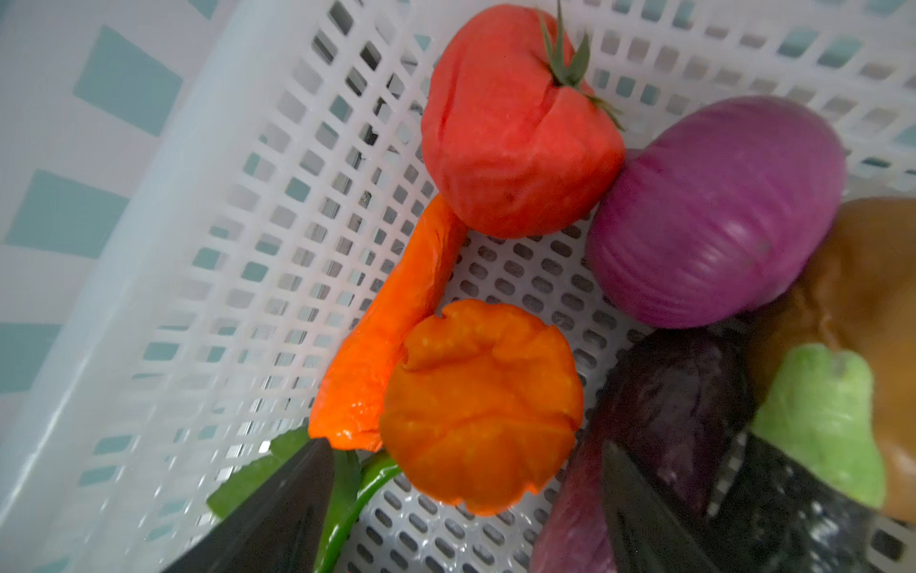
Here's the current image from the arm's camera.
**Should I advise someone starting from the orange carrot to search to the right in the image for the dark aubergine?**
Yes.

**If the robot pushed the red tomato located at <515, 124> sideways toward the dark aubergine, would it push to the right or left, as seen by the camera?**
Right.

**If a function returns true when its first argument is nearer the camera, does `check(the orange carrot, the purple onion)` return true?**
No.

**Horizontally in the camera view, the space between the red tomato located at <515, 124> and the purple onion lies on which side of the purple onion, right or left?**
Left.

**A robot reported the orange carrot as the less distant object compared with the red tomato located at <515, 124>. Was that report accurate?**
No.

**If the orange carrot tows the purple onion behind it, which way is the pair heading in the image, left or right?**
Left.

